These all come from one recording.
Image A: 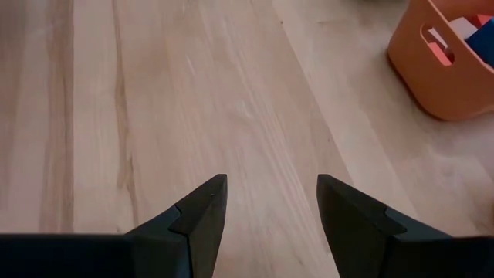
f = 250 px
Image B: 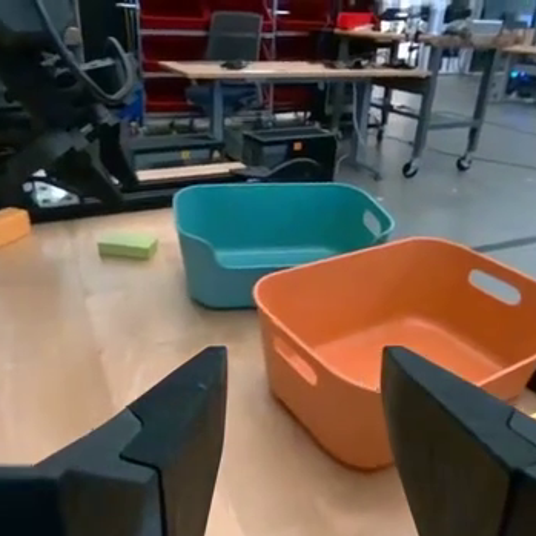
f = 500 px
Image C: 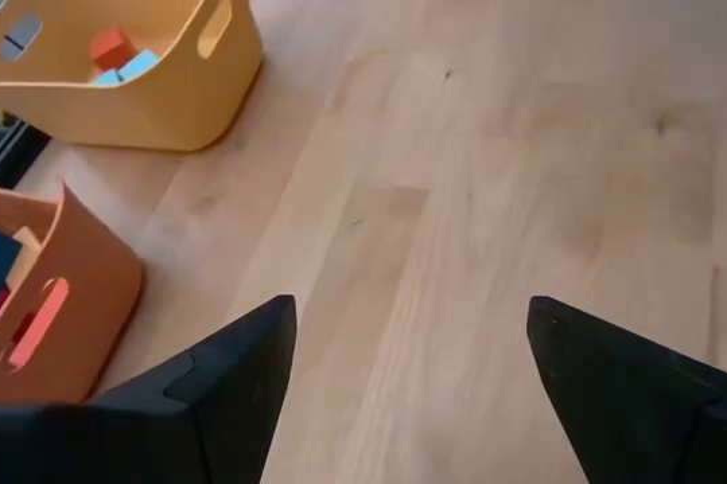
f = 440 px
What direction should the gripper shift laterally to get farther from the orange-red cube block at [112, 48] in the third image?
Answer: Right.
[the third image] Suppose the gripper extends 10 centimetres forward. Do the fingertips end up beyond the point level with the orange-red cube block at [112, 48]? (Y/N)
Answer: N.
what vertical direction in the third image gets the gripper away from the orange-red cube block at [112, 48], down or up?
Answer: Down.
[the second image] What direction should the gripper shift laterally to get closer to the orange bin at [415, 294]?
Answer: Right.
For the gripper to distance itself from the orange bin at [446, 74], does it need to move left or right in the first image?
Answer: Left.
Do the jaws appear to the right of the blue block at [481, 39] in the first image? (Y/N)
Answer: N.
